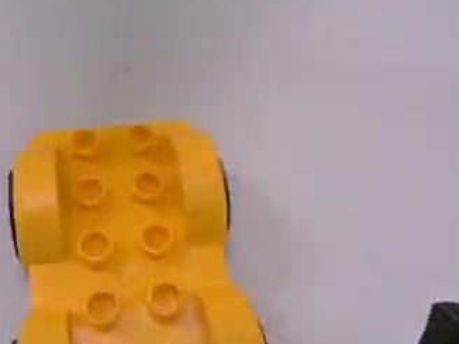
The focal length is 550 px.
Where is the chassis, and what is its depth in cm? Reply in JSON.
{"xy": [128, 284], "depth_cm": 14.1}
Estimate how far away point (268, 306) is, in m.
0.161
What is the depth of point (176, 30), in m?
0.220
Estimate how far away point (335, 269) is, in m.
0.168
